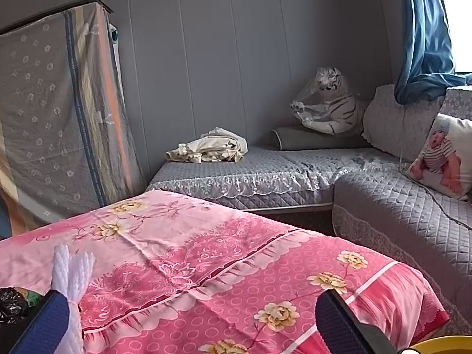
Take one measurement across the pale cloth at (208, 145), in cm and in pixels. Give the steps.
Physical span ≈ 44.8 cm
Edge pixels: (178, 146), (247, 144)
Apparent span = √((247 - 178)² + (146 - 144)²) = 69 px
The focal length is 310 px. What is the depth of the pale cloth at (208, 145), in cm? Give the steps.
Distance = focal length · physical span / apparent span = 310 · 44.8 / 69 = 201.3 cm
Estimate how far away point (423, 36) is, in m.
1.294
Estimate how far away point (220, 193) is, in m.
1.458
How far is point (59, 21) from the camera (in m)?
1.612
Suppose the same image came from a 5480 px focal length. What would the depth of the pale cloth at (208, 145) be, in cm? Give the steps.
Distance = focal length · physical span / apparent span = 5480 · 44.8 / 69 = 3558.0 cm
